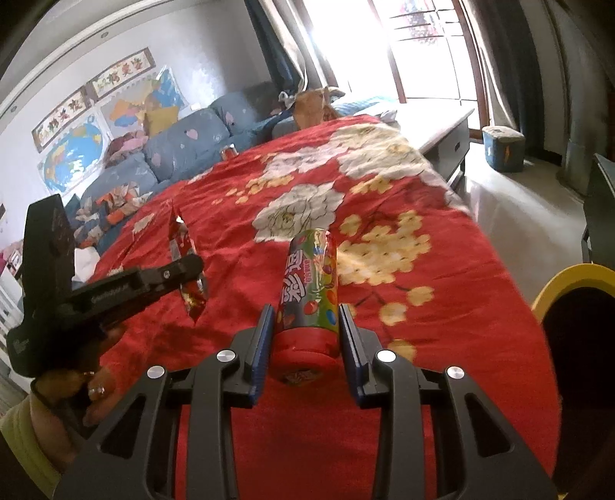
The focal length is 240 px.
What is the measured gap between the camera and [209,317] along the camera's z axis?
0.623 ft

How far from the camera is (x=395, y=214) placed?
0.197m

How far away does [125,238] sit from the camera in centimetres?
50.7

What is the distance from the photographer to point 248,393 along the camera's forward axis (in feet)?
0.211

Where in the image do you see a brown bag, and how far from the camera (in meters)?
[311, 108], 0.829 meters

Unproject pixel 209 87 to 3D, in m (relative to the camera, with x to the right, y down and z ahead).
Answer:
(-1.233, -2.128, 2.288)

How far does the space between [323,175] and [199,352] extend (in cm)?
25.4

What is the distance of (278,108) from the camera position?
239.5cm

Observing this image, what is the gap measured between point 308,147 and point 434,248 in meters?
0.381

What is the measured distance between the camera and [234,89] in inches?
97.93

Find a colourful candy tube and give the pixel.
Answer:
(311, 277)

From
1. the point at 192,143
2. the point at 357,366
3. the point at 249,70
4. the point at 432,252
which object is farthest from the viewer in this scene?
the point at 249,70

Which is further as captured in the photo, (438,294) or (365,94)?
(365,94)

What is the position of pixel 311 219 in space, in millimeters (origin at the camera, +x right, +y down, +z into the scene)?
(6, -35, 244)

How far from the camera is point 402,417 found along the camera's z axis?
0.048 metres

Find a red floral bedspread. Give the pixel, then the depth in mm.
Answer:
[423,308], 128 mm

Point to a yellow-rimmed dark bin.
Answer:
(573, 281)

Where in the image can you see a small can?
(230,153)

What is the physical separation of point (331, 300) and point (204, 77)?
131.30 inches

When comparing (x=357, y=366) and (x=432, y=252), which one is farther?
(x=432, y=252)

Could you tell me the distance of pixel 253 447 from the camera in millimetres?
96

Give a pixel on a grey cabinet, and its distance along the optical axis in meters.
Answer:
[442, 131], 0.734 meters

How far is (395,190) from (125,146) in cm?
283.0
